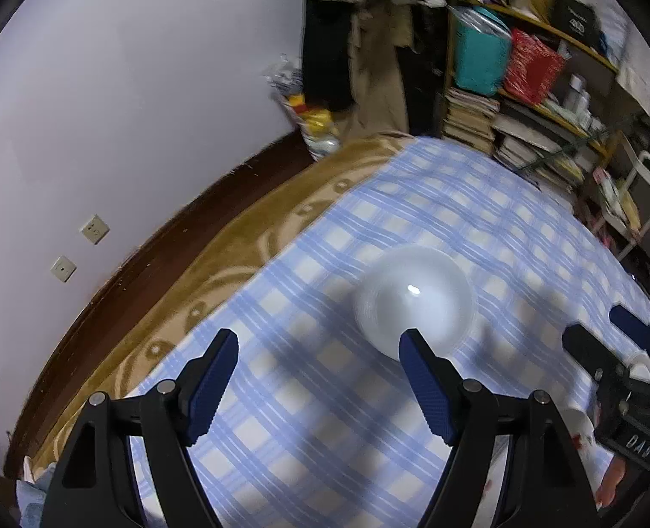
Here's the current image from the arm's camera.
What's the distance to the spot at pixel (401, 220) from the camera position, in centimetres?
32.8 cm
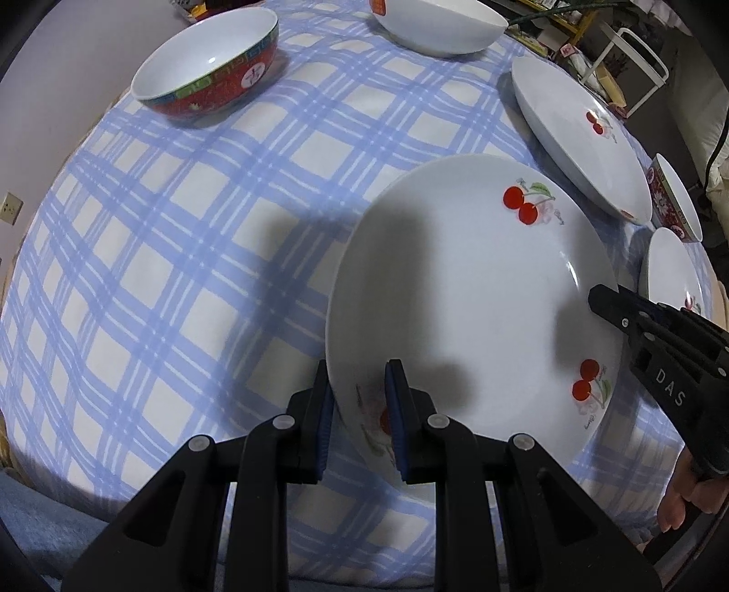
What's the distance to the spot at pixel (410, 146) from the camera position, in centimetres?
15.4 cm
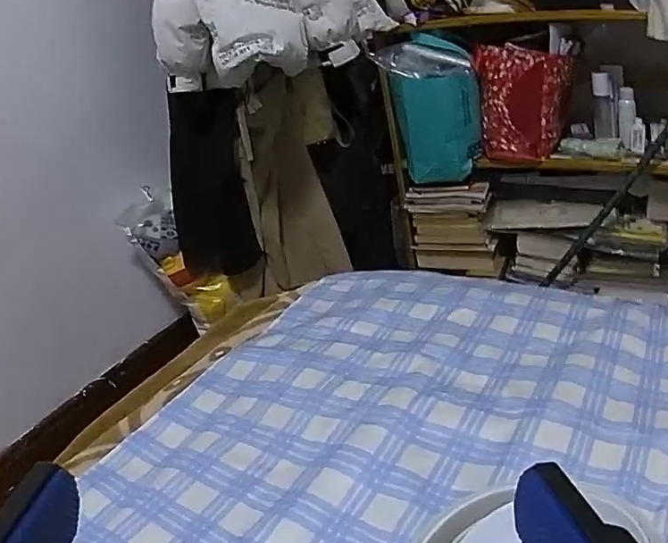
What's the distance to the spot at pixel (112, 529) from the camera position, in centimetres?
39.6 cm
